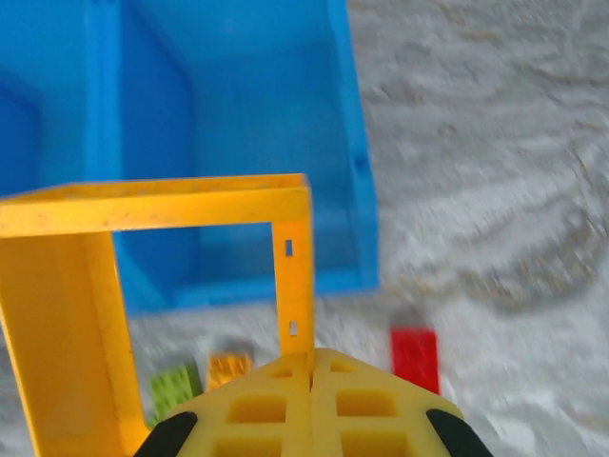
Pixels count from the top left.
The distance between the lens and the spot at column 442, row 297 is 28.5 cm.
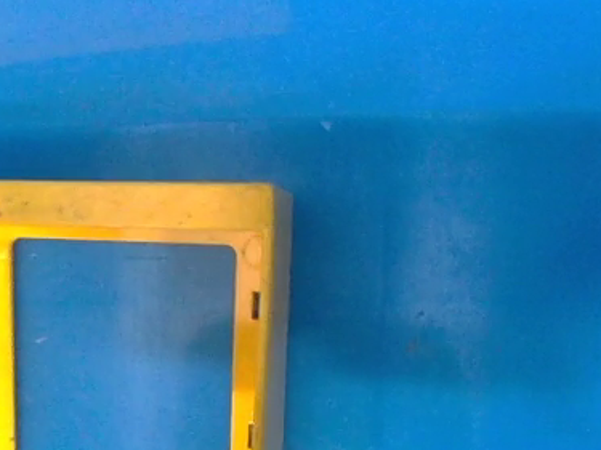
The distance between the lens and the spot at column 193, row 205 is 8.2 cm.
